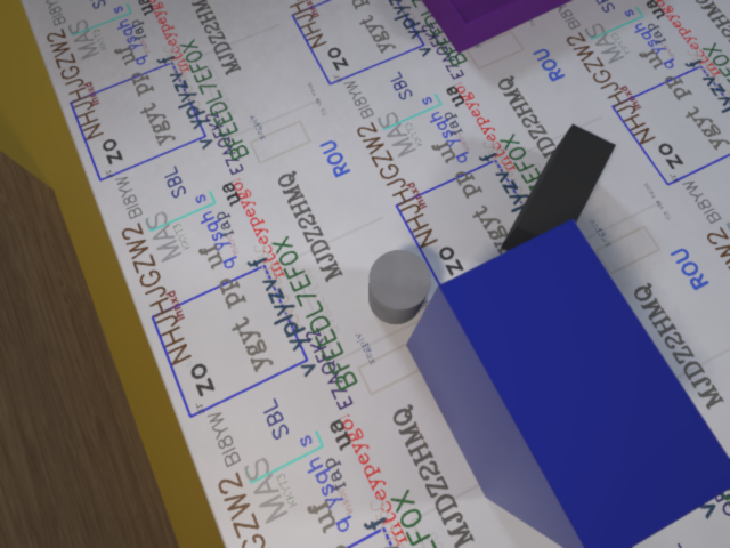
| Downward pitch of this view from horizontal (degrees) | 74 |
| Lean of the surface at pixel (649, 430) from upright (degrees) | 90 |
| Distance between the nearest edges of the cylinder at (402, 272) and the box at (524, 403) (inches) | 0.7 |
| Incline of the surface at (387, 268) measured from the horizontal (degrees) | 0 |
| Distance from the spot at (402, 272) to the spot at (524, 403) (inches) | 6.9 |
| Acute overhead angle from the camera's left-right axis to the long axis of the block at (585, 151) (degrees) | 59 |
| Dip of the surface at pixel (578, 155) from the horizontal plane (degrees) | 0 |
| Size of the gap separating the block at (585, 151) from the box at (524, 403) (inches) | 2.2 |
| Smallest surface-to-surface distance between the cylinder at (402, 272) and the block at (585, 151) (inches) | 3.2 |
